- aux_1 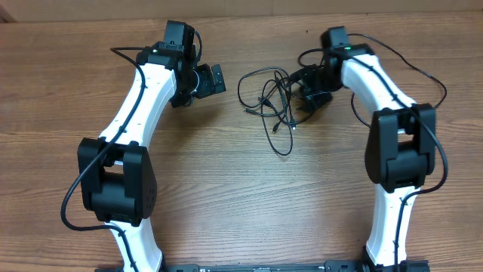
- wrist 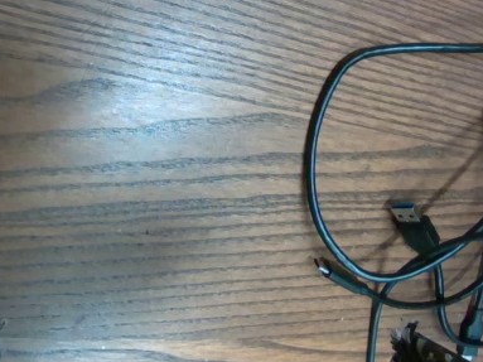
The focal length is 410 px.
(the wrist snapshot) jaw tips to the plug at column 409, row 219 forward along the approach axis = 5 inches
